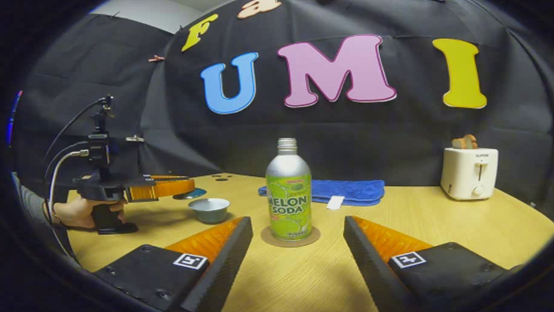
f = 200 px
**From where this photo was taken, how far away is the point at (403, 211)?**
approx. 34.3 centimeters

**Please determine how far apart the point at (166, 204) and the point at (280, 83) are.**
approx. 57.4 centimeters

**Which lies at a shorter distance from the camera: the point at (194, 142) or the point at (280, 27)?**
the point at (280, 27)

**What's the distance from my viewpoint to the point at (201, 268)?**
approx. 7.6 centimeters

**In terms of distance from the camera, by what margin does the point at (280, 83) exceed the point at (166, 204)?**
approx. 15.3 centimeters

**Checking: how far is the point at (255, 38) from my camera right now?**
approx. 63.6 centimeters

